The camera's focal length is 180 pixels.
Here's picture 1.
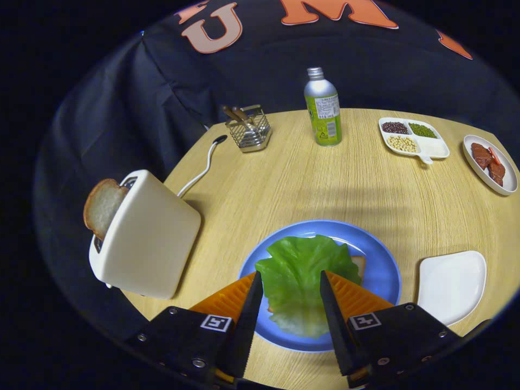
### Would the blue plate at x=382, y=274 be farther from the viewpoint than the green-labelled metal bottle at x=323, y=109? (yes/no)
no

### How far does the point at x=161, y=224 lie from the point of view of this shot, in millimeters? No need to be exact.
256

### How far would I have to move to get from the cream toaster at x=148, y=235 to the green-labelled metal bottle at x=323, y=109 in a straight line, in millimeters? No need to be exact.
384

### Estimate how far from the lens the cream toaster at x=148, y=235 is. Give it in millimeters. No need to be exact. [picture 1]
232

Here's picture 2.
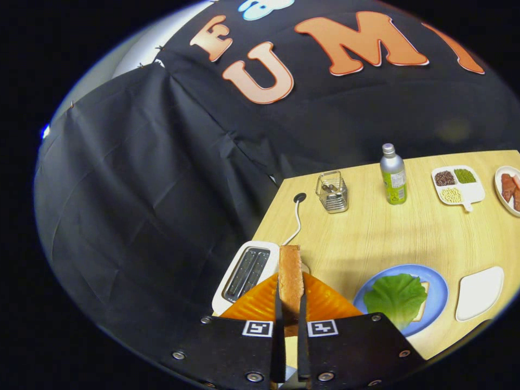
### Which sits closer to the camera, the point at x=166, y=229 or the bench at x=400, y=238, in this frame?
bench at x=400, y=238

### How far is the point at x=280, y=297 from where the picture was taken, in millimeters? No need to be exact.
96

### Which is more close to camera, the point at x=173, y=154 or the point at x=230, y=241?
point at x=173, y=154

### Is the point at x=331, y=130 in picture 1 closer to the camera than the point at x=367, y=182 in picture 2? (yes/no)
yes

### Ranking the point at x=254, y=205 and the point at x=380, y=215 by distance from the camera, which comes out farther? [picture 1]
point at x=254, y=205

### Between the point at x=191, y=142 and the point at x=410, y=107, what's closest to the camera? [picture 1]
point at x=410, y=107

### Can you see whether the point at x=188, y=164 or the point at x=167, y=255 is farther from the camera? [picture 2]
point at x=188, y=164

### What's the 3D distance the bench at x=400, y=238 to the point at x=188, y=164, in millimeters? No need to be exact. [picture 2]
980

